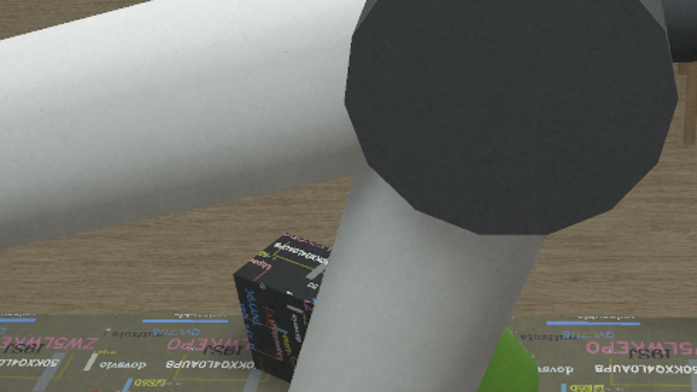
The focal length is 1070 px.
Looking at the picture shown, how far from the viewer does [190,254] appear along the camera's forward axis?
2.435 meters

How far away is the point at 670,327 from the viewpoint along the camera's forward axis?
0.855 metres

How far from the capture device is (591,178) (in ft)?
0.933

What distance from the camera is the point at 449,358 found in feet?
1.150

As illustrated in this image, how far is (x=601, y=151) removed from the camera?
27.9cm

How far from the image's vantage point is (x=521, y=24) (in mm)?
264

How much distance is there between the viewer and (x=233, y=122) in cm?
31.2
